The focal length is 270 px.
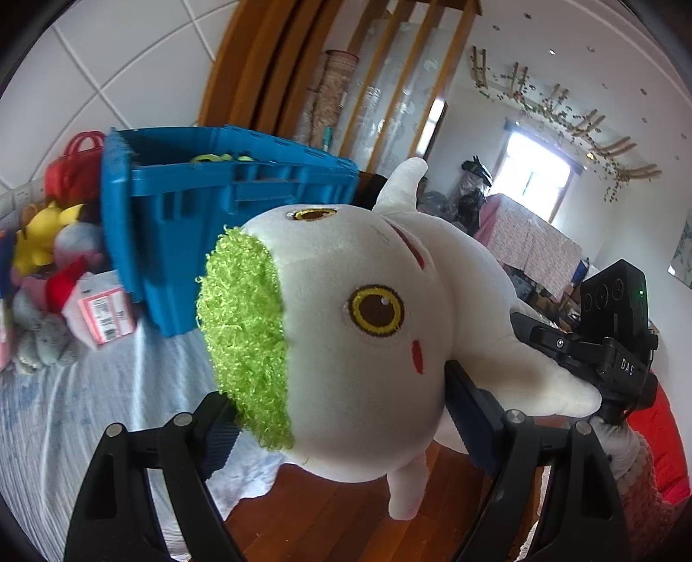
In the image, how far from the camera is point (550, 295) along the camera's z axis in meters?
2.802

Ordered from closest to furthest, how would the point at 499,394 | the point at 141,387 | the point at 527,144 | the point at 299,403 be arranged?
1. the point at 299,403
2. the point at 499,394
3. the point at 141,387
4. the point at 527,144

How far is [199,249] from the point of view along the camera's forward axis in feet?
1.074

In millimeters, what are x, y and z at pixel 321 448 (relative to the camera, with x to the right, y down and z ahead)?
(-8, 53, 79)

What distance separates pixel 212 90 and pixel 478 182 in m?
3.549

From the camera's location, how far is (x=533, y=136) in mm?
2597

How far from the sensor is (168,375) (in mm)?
329

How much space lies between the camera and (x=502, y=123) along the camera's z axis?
274.8 cm

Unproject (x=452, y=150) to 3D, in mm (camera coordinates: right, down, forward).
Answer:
(1581, -2092, 3297)

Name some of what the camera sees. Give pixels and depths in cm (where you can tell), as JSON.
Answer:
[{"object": "wooden floor", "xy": [346, 519], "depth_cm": 70.4}, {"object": "bed", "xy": [87, 411]}, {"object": "blue crate", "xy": [225, 216], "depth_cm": 32.9}, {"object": "white plush toy", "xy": [368, 320], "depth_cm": 8.8}, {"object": "white labelled package", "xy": [102, 309]}]

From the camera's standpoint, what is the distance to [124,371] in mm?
296

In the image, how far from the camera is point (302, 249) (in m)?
0.089

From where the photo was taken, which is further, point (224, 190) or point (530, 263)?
point (530, 263)

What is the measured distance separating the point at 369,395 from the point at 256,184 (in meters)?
0.327

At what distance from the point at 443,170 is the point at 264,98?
336.0cm

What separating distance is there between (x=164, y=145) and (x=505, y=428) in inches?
35.80

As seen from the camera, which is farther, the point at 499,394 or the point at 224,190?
the point at 224,190

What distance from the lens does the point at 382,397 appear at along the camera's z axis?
0.274 feet
